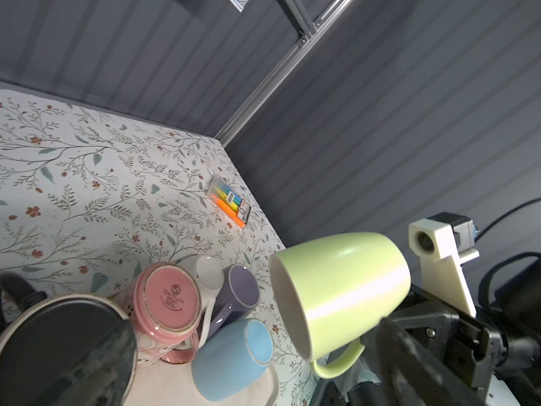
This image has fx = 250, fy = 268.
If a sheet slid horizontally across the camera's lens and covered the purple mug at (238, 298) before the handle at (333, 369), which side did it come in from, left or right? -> left
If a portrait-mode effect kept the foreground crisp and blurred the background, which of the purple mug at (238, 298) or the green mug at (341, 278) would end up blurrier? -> the purple mug
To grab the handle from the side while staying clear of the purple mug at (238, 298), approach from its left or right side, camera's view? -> right
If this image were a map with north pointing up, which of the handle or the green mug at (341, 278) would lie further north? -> the green mug
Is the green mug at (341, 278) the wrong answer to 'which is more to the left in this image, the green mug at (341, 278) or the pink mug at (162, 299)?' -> yes
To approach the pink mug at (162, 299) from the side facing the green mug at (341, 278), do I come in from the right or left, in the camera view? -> right
